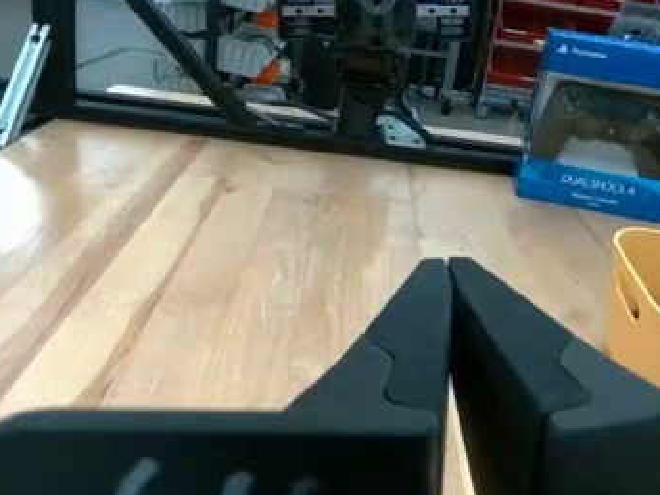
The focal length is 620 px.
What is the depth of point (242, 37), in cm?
282.6
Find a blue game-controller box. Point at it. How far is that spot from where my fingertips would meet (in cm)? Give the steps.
Where the fingertips would meet: pixel (443, 283), depth ≈ 10.9 cm
Blue game-controller box: pixel (624, 89), depth ≈ 64.7 cm
Forward = object depth - fingertip depth = 64.7 - 10.9 = 53.8 cm
Right of the fingertips ≈ 24.1 cm
Down from the fingertips ≈ -11.0 cm
Straight-line distance = √(forward² + right² + down²) = √(53.8² + 24.1² + (-11.0)²) = 60.0 cm
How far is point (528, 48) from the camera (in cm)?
399.5
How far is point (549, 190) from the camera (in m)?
0.692
